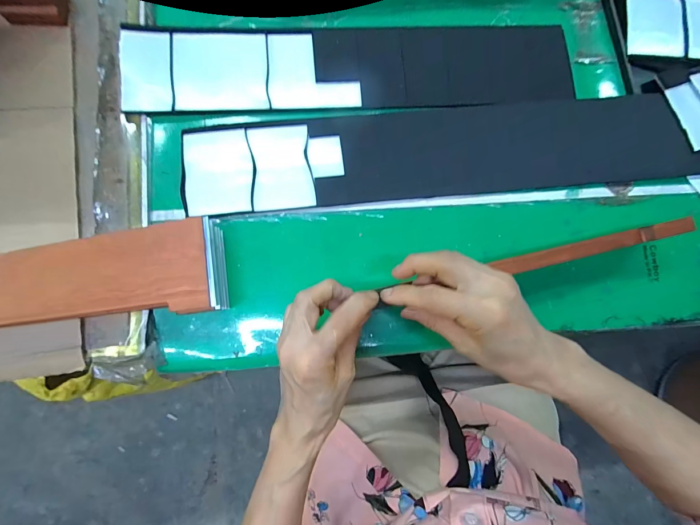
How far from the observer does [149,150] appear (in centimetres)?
33.5

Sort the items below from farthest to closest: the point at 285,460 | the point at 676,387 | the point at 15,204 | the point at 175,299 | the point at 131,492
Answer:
the point at 676,387, the point at 131,492, the point at 15,204, the point at 175,299, the point at 285,460

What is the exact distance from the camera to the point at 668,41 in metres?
0.382

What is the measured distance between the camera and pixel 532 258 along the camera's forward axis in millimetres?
295

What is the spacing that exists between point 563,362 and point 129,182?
1.351 feet

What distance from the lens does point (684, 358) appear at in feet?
4.135

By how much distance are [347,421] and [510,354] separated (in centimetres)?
26.4

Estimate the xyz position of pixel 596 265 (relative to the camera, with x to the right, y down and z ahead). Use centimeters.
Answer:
(27.4, 0.3, 36.4)

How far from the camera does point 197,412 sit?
935 mm

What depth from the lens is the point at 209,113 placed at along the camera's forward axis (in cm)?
34.2

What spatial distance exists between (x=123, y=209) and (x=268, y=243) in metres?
0.147

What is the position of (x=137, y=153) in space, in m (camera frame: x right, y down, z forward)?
(-0.217, -0.111, 0.334)

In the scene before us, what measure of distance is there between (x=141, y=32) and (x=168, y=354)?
335 millimetres

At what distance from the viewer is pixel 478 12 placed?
386 mm

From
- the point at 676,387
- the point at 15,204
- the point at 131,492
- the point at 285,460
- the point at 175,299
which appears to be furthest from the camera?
the point at 676,387

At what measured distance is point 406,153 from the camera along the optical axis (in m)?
0.376

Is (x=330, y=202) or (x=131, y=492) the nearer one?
(x=330, y=202)

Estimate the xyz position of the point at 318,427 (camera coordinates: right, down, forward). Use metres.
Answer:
(-0.023, 0.123, 0.243)

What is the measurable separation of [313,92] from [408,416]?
0.401 metres

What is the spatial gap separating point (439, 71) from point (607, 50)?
0.711 ft

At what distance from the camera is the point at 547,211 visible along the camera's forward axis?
362 mm

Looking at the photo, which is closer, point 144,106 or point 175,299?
point 175,299
